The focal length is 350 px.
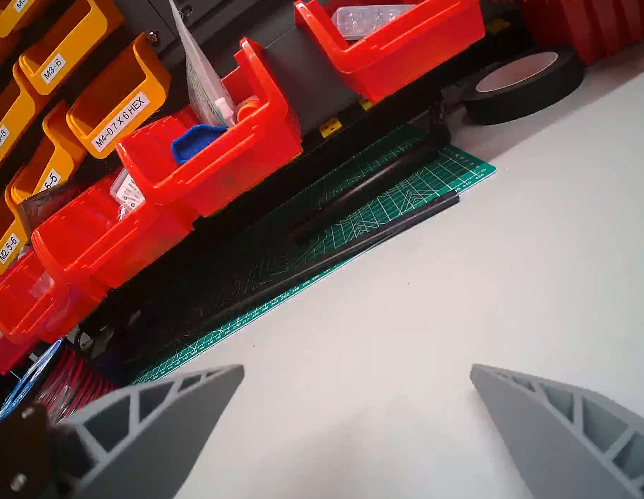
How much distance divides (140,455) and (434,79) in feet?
1.507

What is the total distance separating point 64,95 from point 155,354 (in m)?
0.294

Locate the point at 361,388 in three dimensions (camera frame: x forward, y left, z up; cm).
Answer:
(15.5, -1.8, -6.5)

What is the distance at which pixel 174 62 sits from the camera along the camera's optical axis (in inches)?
13.41

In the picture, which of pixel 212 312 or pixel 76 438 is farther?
pixel 212 312

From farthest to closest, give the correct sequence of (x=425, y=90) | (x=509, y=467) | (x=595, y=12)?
(x=425, y=90) > (x=595, y=12) > (x=509, y=467)

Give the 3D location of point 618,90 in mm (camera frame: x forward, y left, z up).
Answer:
(213, -219, 124)

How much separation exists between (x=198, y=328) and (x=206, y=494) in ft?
0.542

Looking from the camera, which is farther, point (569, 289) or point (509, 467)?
point (569, 289)

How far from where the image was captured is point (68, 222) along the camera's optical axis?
0.258 meters

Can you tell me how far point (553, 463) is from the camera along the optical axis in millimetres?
61

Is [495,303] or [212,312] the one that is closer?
[495,303]

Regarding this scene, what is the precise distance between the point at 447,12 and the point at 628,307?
172 mm

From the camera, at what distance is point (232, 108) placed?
0.229 meters

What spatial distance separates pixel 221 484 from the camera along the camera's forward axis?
0.522 ft

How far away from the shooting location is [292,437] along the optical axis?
0.156 meters

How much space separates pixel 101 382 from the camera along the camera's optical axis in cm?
25.7

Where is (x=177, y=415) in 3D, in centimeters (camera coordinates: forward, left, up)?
(7.8, 3.5, -3.9)

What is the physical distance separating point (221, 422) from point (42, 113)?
1.246 ft

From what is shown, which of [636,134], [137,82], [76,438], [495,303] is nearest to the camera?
[76,438]

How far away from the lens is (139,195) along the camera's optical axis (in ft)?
0.979

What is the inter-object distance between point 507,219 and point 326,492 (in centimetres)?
16.5

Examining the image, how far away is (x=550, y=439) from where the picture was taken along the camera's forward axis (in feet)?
0.206
